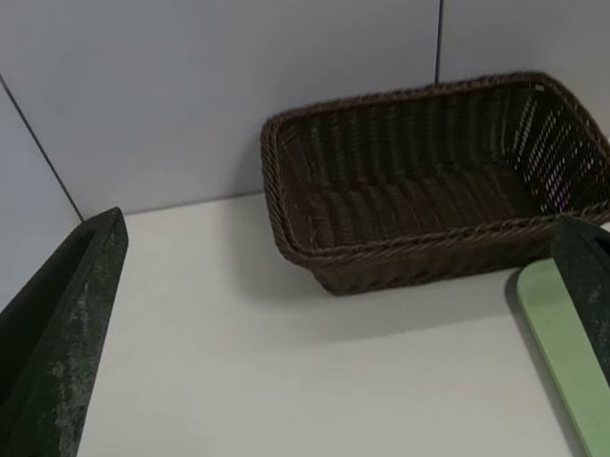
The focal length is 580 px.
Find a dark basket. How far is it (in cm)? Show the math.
Position in the image: (441, 177)
Opposite edges: (432, 84), (464, 276)
Size in the image = √((464 − 432)² + (276 − 84)²) = 195 px
Physical size ≈ 19.1 cm
Depth = focal length × physical size / size in the image = 580 × 19.1 / 195 = 56.8 cm
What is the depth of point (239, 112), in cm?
57.1
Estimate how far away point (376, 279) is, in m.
0.51
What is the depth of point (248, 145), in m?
0.60
